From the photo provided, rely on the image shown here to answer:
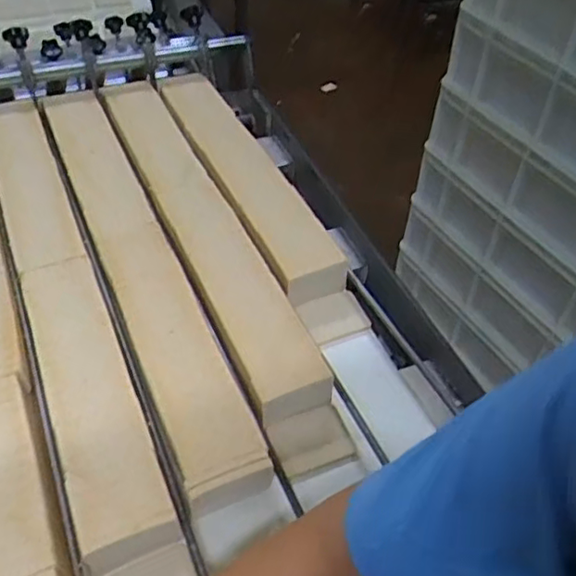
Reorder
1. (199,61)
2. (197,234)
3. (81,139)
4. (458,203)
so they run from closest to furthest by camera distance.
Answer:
(197,234)
(81,139)
(199,61)
(458,203)

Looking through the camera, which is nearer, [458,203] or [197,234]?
[197,234]

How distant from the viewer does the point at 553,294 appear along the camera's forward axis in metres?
1.083

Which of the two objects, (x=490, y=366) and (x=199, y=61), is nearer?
(x=199, y=61)

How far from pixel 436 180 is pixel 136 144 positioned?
70.1 cm

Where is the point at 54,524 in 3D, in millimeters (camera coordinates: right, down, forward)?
(-186, 189, 484)

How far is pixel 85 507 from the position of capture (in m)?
0.486

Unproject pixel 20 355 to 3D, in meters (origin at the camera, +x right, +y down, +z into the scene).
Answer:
(-0.261, 0.066, 0.593)

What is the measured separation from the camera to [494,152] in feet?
3.773

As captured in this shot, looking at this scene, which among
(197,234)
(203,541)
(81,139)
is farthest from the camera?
(81,139)

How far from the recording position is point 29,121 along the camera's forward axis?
33.68 inches

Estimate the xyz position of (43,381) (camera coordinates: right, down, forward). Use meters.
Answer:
(-0.230, 0.088, 0.570)

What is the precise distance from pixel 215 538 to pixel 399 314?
405 millimetres

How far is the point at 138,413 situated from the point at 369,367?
26.0 cm

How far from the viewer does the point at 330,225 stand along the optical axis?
0.845 metres

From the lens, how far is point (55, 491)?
0.505m

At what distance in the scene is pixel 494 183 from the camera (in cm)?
118.5

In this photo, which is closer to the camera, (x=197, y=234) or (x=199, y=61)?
(x=197, y=234)

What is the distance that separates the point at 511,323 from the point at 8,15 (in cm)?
120.1

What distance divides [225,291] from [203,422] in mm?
139

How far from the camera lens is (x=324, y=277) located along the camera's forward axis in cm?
70.4

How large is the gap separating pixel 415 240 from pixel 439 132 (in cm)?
27.6

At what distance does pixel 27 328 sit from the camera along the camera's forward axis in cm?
61.8
